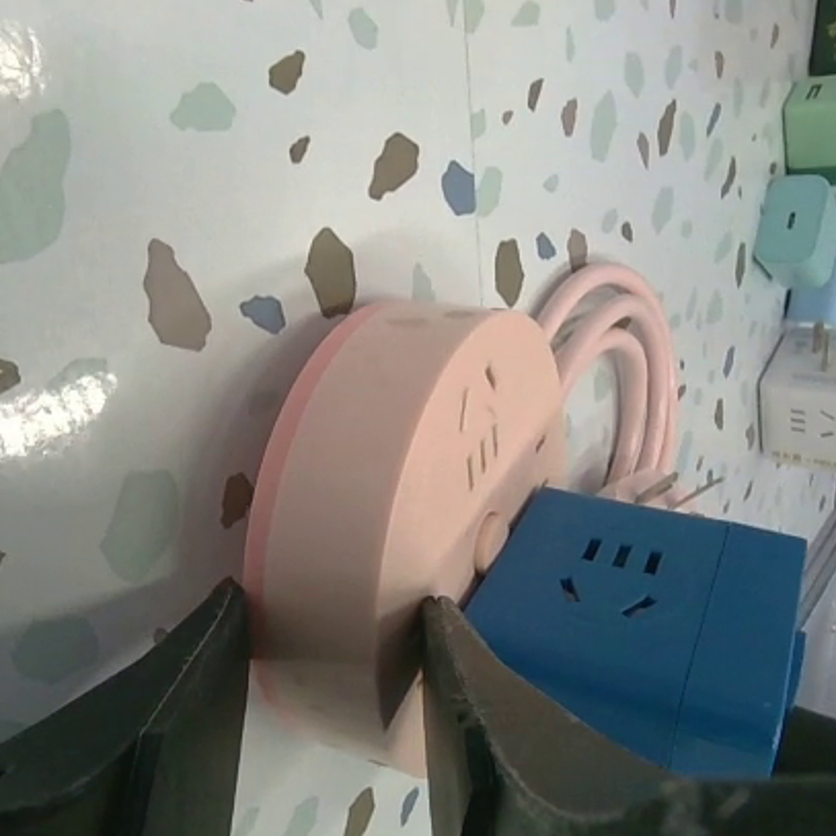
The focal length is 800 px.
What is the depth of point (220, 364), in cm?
15.3
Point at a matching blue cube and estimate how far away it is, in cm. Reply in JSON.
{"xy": [800, 235], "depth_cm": 37.0}
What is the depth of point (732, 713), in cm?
14.9
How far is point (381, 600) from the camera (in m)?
0.138
